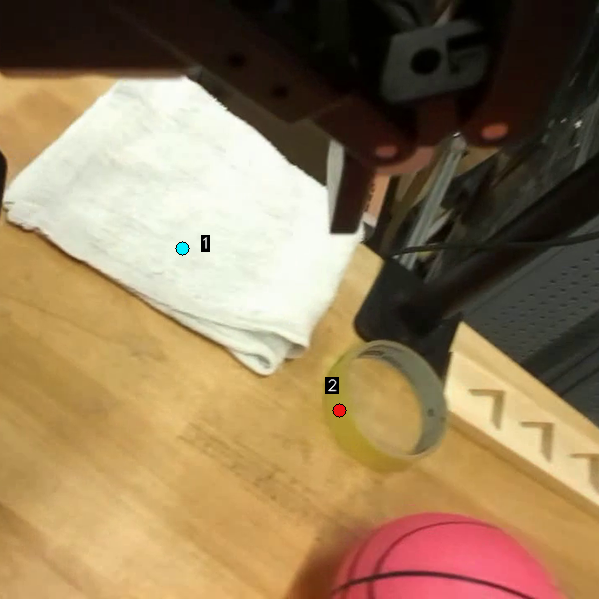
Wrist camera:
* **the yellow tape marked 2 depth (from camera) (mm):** 384
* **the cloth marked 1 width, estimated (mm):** 210
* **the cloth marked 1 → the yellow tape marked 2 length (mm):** 144
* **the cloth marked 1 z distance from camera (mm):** 396
